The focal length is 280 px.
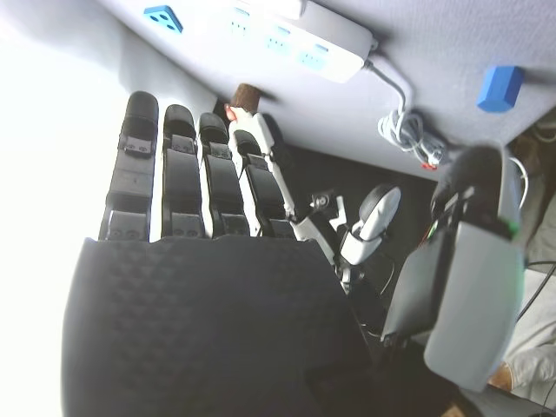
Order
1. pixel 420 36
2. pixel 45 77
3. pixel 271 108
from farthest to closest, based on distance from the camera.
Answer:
pixel 271 108 > pixel 45 77 > pixel 420 36

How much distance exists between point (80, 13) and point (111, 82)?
100mm

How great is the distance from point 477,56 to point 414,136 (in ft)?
0.623

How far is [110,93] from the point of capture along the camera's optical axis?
1.493 feet

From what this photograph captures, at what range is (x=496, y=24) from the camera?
222 millimetres

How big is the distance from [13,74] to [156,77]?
22.9 cm

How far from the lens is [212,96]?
2.177 ft

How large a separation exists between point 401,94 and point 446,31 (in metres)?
0.127

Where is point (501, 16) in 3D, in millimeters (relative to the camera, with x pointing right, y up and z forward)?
(185, 172, 213)

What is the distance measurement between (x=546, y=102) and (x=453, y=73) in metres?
0.105

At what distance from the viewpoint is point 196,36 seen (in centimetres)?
40.0

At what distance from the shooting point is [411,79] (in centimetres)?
34.7

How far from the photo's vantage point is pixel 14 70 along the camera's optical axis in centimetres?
33.8

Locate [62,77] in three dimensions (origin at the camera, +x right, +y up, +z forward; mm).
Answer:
(-320, 216, 387)

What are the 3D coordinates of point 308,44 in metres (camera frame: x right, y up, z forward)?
(0.032, 0.194, 0.293)

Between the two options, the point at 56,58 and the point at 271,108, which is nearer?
the point at 56,58

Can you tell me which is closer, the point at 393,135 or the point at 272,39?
the point at 272,39

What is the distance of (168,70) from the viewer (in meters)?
0.535

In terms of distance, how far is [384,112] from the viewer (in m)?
0.455

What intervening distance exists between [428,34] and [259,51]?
225mm

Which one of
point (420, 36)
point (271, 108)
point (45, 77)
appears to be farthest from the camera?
point (271, 108)

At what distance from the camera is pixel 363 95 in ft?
1.401
